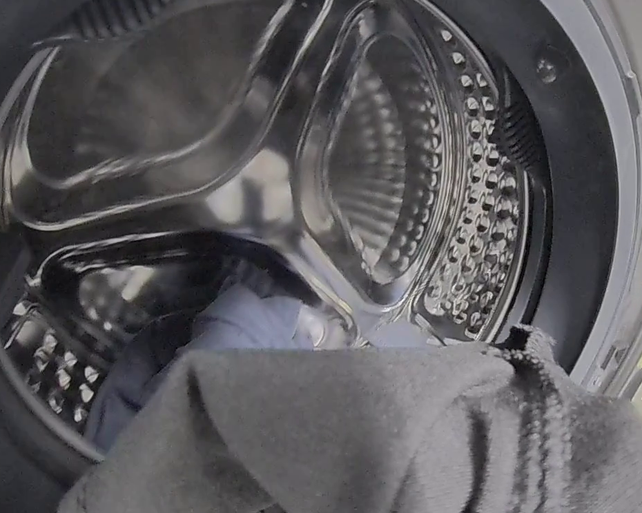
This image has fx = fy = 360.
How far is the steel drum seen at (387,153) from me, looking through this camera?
422 mm

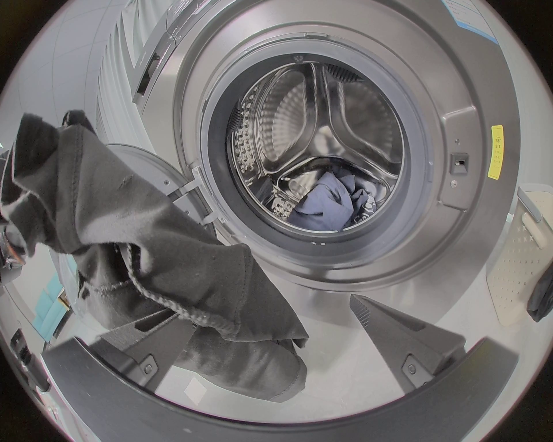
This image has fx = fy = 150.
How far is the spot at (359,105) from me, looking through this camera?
298 mm

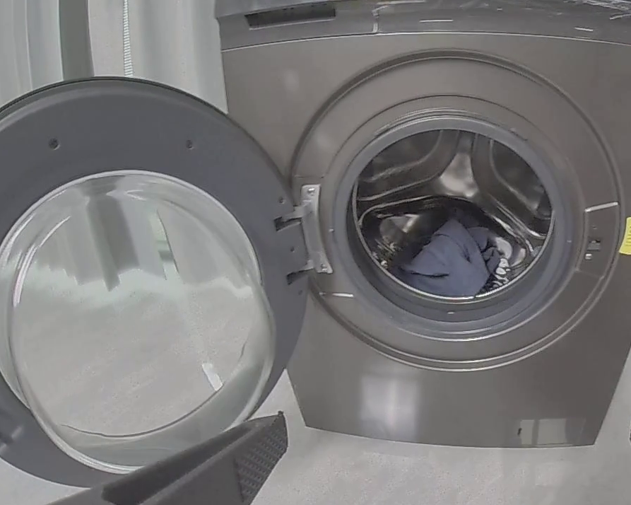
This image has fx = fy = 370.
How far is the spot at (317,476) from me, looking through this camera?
675 mm

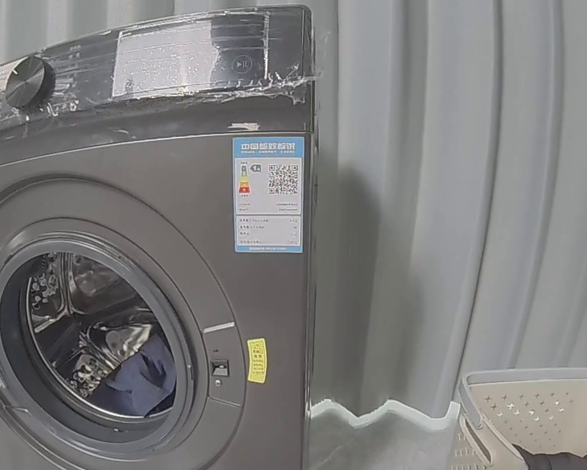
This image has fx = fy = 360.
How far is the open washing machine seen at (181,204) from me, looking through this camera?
362 mm

